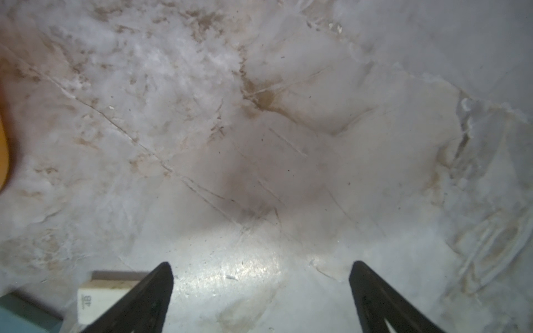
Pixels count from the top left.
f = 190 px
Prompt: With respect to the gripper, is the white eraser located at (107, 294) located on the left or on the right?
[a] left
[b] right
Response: a

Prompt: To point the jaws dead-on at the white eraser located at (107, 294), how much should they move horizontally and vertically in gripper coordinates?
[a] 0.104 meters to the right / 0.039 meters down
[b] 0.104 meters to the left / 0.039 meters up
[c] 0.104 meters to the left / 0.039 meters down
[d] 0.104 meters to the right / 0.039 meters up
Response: c

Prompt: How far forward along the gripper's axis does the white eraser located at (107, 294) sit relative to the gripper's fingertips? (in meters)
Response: 0.012 meters

